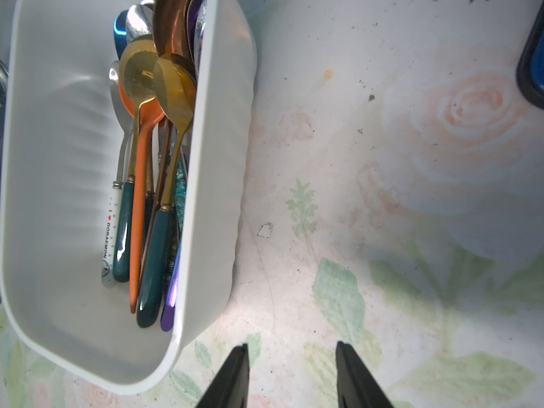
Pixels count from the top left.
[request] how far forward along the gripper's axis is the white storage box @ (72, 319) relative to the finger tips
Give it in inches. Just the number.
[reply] 2
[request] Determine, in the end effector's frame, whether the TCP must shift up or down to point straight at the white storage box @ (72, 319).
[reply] down
